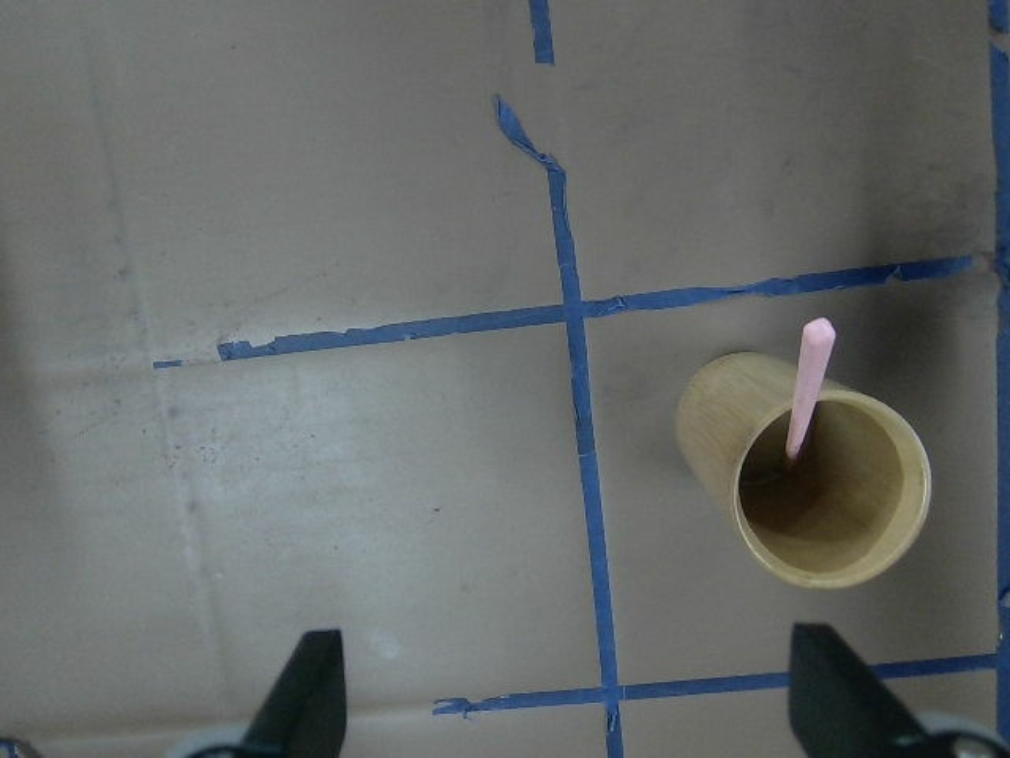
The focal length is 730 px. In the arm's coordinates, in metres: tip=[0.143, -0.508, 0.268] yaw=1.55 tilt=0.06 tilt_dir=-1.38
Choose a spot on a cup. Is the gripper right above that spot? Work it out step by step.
Cup: at (829, 520)
Where the gripper would land: (558, 430)
Error right in the image ~ 0.127 m
Error up in the image ~ -0.030 m
Image right, in the arm's axes = (cos(yaw), sin(yaw)) = (cos(1.55), sin(1.55)) = (0.021, 1.000)
Image up, in the arm's axes = (-sin(yaw), cos(yaw)) = (-1.000, 0.021)
Move = error right * image right + error up * image up = 0.127 * (0.021, 1.000) + (-0.030) * (-1.000, 0.021) = (0.033, 0.126) m
New position = tip + move = (0.143, -0.508) + (0.033, 0.126) = (0.176, -0.382) m
Distance to move = sqrt(0.033**2 + 0.126**2) = 0.130 m
Lined up (within 0.02 m)? 0.130 >= 0.02, so no
